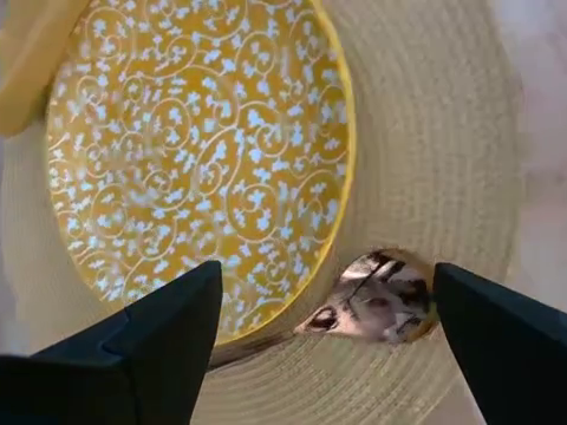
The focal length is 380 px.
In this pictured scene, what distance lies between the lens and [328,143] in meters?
0.171

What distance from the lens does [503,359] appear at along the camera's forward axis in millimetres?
75

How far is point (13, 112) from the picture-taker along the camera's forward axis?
0.257 metres

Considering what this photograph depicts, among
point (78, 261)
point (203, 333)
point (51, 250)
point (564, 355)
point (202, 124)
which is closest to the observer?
point (564, 355)

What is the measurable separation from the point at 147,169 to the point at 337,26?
5.45 inches

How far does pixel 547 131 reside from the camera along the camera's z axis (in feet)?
0.466

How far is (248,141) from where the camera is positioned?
20.3 cm

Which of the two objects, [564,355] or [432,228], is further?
[432,228]

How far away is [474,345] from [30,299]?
13.88 inches

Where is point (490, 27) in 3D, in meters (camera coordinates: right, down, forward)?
(0.083, -0.074, 0.150)

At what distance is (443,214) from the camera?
162 millimetres

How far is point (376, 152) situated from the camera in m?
0.176

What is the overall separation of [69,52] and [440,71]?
0.744 feet

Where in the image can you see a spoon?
(376,303)

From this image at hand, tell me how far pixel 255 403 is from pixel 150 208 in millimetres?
131

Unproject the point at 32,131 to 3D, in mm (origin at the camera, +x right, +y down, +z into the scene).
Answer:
(-199, -64, 309)

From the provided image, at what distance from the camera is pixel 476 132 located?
0.506 ft

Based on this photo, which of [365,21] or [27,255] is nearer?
[365,21]
